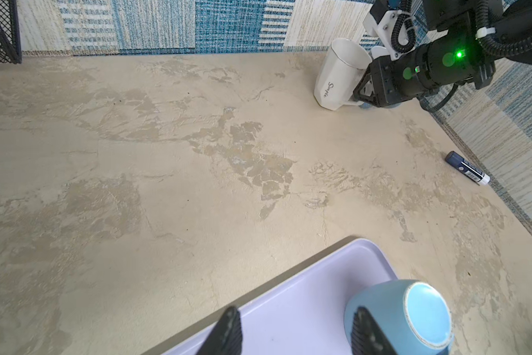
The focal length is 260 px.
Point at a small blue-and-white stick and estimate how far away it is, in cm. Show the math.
Pixel: (467, 166)
Endpoints: (447, 154), (487, 183)
Span in the image = √((487 − 447)² + (183 − 154)²) = 49 px
True span ≈ 10.4 cm
Distance from the camera = focal length × true span ÷ span in the image = 260 × 10.4 ÷ 49 = 55.2 cm
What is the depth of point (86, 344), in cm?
24.7
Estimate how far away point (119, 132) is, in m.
0.371
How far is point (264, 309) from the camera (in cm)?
31.0
